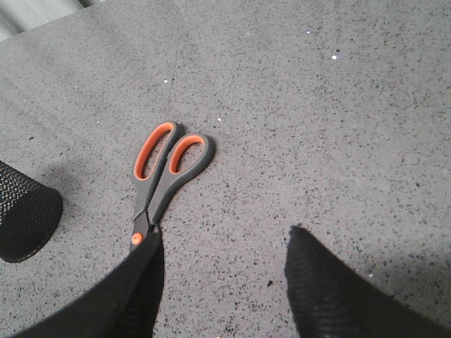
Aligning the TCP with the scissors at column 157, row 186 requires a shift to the left.
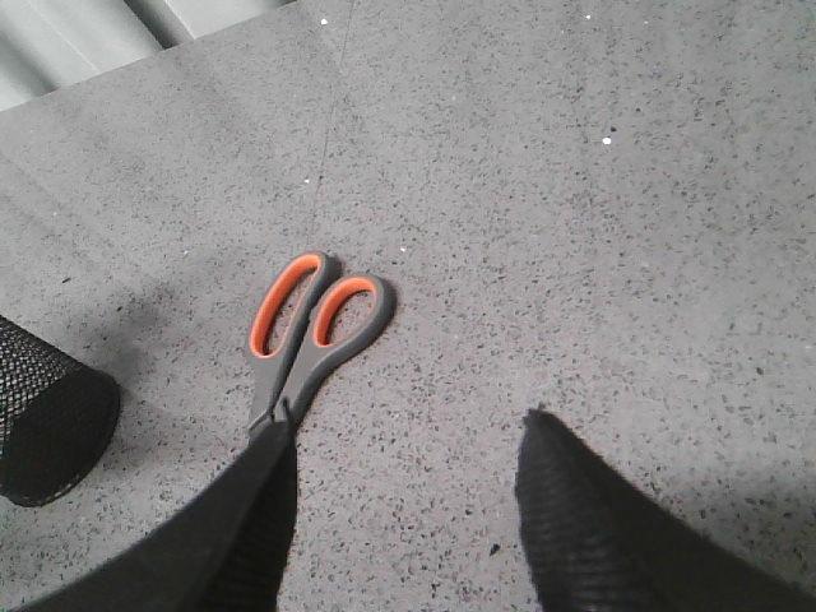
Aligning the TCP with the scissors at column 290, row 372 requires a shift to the left.
